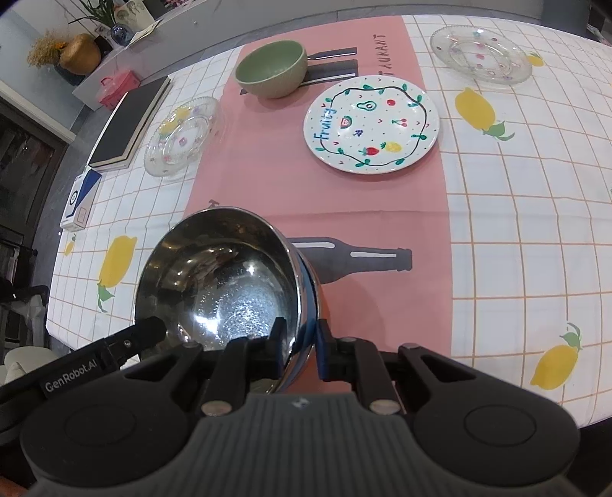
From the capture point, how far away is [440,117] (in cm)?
25.7

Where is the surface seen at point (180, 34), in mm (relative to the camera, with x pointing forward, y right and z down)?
(1141, -679, -1264)

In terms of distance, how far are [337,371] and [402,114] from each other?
278 millimetres

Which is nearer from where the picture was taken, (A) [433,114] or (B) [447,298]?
(B) [447,298]

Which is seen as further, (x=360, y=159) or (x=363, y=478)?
(x=360, y=159)

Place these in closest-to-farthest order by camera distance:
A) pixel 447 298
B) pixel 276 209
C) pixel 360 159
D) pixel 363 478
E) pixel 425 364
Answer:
pixel 363 478, pixel 425 364, pixel 447 298, pixel 360 159, pixel 276 209

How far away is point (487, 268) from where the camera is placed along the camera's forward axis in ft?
0.674

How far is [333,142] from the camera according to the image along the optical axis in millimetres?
282

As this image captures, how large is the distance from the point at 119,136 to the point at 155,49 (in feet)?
4.612

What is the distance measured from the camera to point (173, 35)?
1142mm

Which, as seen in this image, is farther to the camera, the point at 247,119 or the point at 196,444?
the point at 247,119

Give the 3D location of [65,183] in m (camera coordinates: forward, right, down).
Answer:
(1.488, -1.694, -0.537)

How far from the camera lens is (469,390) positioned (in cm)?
5.8

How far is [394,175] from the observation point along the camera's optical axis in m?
0.256

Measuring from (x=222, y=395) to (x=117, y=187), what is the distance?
1.617 ft

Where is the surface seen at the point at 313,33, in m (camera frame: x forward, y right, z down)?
(0.374, 0.021, -0.380)

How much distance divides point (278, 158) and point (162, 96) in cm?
34.9

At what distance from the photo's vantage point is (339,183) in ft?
0.895

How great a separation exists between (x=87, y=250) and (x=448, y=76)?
0.608 m

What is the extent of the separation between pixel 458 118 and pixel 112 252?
1.617ft

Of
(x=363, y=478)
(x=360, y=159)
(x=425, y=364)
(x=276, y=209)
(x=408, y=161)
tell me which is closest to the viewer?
(x=363, y=478)

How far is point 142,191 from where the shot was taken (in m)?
0.380

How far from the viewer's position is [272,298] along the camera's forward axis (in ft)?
0.587
